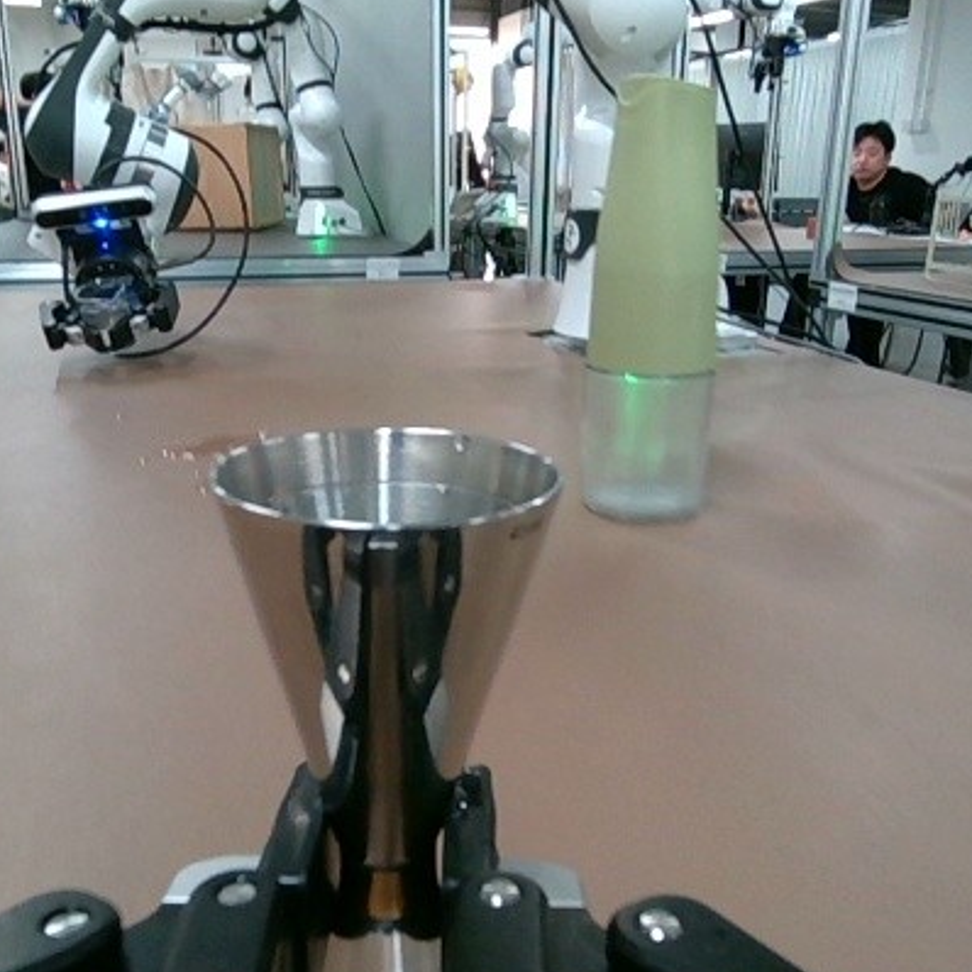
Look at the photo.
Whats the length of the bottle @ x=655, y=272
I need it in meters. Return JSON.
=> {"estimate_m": 0.231}
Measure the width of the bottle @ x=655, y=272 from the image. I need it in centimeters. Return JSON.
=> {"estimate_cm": 6.5}
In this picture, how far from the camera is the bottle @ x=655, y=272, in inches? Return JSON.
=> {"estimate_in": 19.3}
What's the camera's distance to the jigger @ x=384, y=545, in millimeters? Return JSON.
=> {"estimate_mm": 109}
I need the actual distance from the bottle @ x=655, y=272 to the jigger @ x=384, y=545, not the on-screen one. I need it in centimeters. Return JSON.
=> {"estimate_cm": 41.3}
